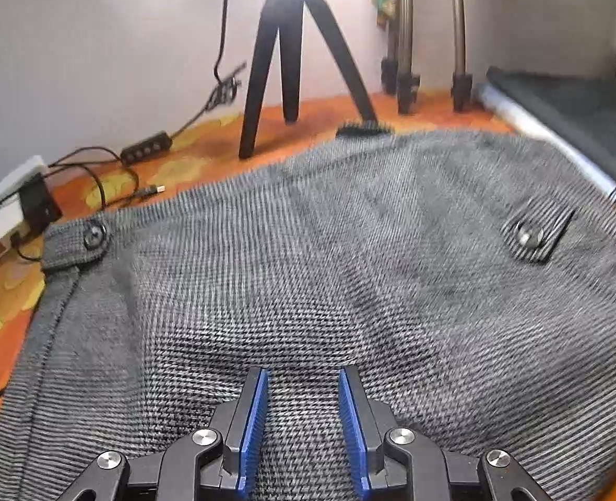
black tripod position in the image	x=293, y=50
depth of the grey houndstooth pants @ x=335, y=270	14.3 cm
the spot at x=296, y=56 depth estimate	26.9 cm
nearer to lens (the spot at x=469, y=368 / the spot at x=99, y=273)	The spot at x=469, y=368
